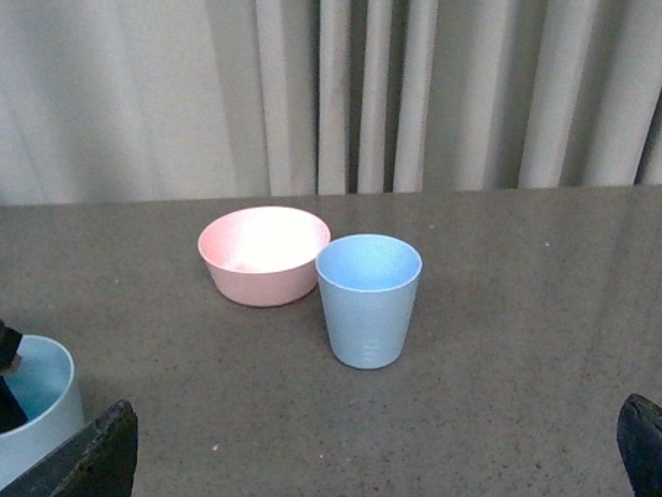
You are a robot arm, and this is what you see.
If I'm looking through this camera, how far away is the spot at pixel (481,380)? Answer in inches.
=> 16.8 inches.
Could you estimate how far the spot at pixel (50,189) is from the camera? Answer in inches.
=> 27.7 inches.
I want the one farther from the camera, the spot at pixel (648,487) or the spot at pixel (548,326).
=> The spot at pixel (548,326).
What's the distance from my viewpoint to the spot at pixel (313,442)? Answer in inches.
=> 14.9 inches.
